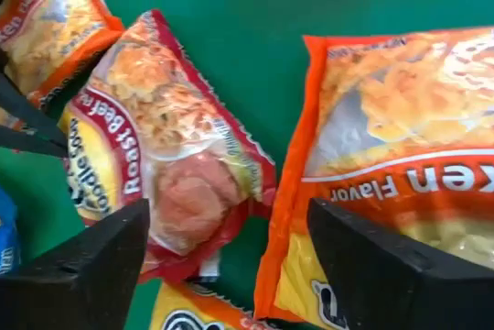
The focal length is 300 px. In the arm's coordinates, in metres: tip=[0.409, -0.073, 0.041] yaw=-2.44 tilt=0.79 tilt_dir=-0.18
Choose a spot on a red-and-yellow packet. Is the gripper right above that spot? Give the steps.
Red-and-yellow packet: pixel (54, 33)
Spot straight below the gripper: (262, 215)
Error right in the image ≈ -0.123 m
Error up in the image ≈ 0.117 m
Image right, in the arm's axes = (cos(yaw), sin(yaw)) = (cos(-2.44), sin(-2.44)) = (-0.764, -0.645)
Image up, in the arm's axes = (-sin(yaw), cos(yaw)) = (0.645, -0.764)
Move = error right × image right + error up × image up = -0.123 × (-0.764, -0.645) + 0.117 × (0.645, -0.764) = (0.169, -0.010) m
Target = tip + move = (0.409, -0.073) + (0.169, -0.010) = (0.578, -0.083) m
Distance to move = √(0.169² + (-0.010)²) = 0.169 m
Lined up (within 0.02 m)? 0.169 ≥ 0.02, so no
